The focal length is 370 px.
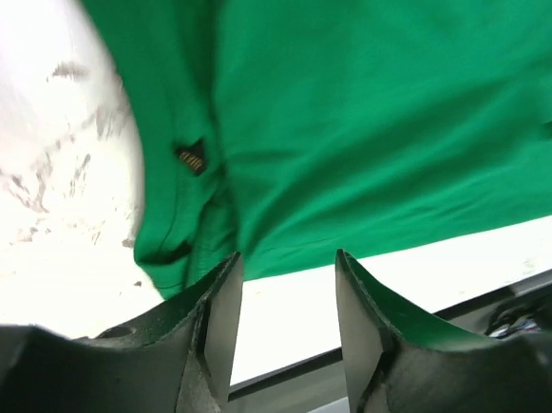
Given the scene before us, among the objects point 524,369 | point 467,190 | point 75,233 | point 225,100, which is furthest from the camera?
point 467,190

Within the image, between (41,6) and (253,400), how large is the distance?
15.21 inches

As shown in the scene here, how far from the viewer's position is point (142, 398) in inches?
2.23

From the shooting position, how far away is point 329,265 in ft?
0.879

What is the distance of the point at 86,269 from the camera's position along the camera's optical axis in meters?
0.199

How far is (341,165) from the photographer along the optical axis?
0.189 meters

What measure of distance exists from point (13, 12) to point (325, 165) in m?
0.133

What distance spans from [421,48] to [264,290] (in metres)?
0.184

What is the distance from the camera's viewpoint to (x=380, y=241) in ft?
0.874

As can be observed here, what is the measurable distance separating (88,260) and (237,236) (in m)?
0.078

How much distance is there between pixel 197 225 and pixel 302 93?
87 millimetres

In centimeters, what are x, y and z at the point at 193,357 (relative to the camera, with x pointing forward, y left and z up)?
(7.5, 1.7, -3.1)

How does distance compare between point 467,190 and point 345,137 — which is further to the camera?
point 467,190

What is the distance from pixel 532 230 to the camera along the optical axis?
0.369 m

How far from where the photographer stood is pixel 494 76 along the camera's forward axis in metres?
0.195

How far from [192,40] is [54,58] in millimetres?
48

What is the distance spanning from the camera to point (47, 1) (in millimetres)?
122

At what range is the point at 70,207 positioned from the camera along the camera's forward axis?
172mm

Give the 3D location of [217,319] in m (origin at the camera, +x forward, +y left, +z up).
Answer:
(0.097, 0.015, -0.030)

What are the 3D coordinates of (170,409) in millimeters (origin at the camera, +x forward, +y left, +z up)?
(64, 18, -35)

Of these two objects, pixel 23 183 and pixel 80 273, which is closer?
pixel 23 183

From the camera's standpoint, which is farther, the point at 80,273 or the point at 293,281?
the point at 293,281

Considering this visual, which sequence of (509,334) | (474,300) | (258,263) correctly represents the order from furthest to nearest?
(509,334), (474,300), (258,263)
